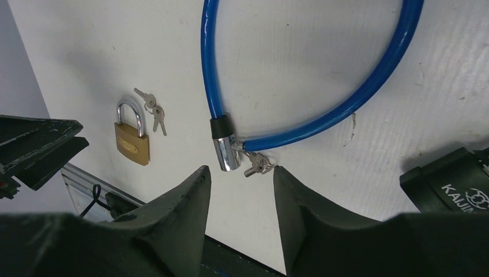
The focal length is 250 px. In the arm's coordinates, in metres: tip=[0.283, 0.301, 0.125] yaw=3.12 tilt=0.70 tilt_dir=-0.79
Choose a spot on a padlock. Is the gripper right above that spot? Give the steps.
Padlock: at (131, 138)
Going straight down, the gripper lands at: (303, 119)
Error right in the image ≈ -0.259 m
Error up in the image ≈ -0.073 m
Image right, in the arm's axes = (cos(yaw), sin(yaw)) = (cos(3.12), sin(3.12)) = (-1.000, 0.022)
Image up, in the arm's axes = (-sin(yaw), cos(yaw)) = (-0.022, -1.000)
Move = error right × image right + error up × image up = -0.259 × (-1.000, 0.022) + (-0.073) × (-0.022, -1.000) = (0.261, 0.067) m
Goal = tip + move = (0.283, 0.301) + (0.261, 0.067) = (0.544, 0.368) m
Length of the move = √(0.261² + 0.067²) = 0.269 m
Lined up (within 0.02 m)? 0.269 ≥ 0.02, so no
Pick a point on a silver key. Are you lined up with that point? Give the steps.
Silver key: at (148, 97)
Going straight down, the gripper lands at: (303, 119)
Error right in the image ≈ -0.220 m
Error up in the image ≈ -0.007 m, after correcting for the viewing angle (in raw pixels, the point is above the landing spot)
Image right, in the arm's axes = (cos(yaw), sin(yaw)) = (cos(3.12), sin(3.12)) = (-1.000, 0.022)
Image up, in the arm's axes = (-sin(yaw), cos(yaw)) = (-0.022, -1.000)
Move = error right × image right + error up × image up = -0.220 × (-1.000, 0.022) + (-0.007) × (-0.022, -1.000) = (0.220, 0.002) m
Goal = tip + move = (0.283, 0.301) + (0.220, 0.002) = (0.503, 0.303) m
Length of the move = √(0.220² + 0.002²) = 0.220 m
Lined up (within 0.02 m)? 0.220 ≥ 0.02, so no
